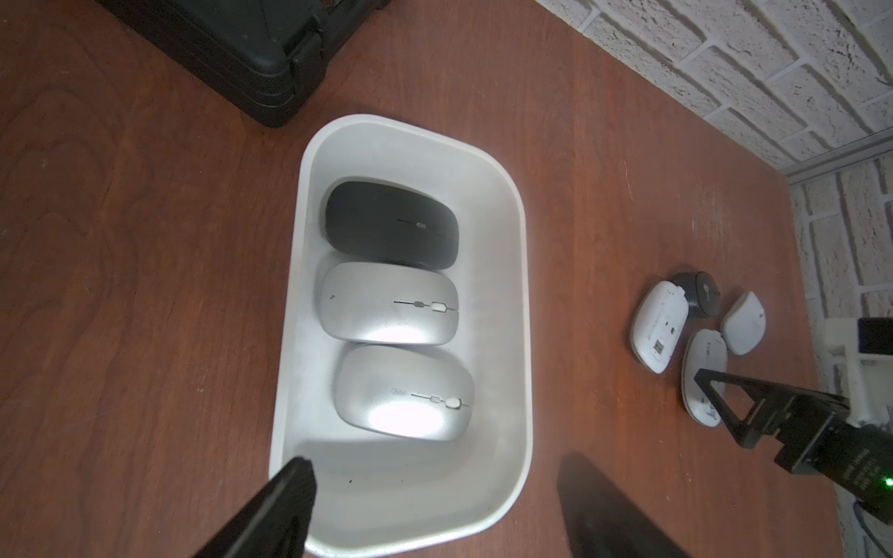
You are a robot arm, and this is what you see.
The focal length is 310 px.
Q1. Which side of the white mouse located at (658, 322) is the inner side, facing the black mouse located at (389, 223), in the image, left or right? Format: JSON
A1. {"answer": "left"}

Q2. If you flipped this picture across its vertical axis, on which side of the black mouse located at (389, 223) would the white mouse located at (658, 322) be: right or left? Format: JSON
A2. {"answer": "left"}

